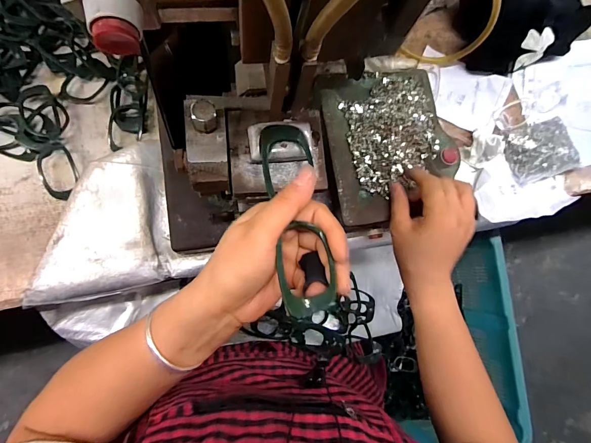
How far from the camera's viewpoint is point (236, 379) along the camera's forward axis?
367 mm

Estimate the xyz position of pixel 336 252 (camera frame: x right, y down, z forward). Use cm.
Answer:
(2.8, 2.2, 23.6)

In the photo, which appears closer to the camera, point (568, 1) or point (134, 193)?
point (134, 193)

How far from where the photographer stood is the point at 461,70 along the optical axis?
595 mm

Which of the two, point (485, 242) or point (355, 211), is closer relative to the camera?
point (355, 211)

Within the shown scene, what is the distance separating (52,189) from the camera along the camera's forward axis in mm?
451

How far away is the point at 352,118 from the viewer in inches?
17.94

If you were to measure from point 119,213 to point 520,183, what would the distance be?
62.3cm

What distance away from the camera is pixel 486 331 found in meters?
1.289

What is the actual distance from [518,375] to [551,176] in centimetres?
82.6

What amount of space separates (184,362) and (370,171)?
0.304m

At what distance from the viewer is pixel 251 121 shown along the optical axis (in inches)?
11.48

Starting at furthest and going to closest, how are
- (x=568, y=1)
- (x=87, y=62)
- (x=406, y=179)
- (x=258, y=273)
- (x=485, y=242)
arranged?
(x=485, y=242) → (x=568, y=1) → (x=87, y=62) → (x=406, y=179) → (x=258, y=273)

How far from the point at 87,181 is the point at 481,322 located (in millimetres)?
1390

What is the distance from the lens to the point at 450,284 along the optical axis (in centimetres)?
39.4

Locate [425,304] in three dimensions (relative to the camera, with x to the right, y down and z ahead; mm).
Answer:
(150, 95, 392)

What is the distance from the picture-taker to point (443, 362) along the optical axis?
387 millimetres

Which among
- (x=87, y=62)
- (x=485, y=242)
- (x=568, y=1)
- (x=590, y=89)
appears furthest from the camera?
(x=485, y=242)

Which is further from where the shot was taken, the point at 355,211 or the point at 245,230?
the point at 355,211

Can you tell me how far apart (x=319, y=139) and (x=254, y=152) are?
2.33 inches

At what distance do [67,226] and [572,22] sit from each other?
0.948m

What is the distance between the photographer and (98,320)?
0.548m

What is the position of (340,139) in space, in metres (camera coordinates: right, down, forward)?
(0.057, -0.105, 0.436)
